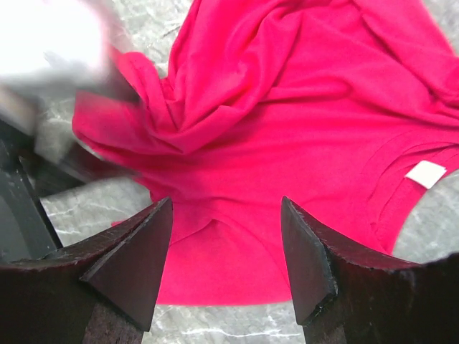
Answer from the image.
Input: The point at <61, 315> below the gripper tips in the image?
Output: yes
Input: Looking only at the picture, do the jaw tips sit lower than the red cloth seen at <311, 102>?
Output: yes
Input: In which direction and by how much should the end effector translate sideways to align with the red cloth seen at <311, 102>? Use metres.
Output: right by 0.093 m
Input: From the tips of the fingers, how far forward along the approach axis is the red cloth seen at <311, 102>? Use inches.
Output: 7.6 in
